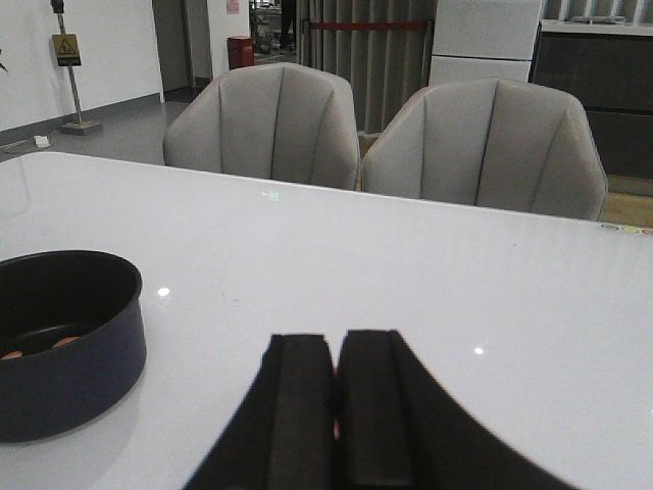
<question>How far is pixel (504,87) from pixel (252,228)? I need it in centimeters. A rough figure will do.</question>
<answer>~67 cm</answer>
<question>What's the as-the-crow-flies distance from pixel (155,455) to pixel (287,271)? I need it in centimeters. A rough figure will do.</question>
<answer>~30 cm</answer>
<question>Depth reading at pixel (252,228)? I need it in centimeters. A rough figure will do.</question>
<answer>~76 cm</answer>
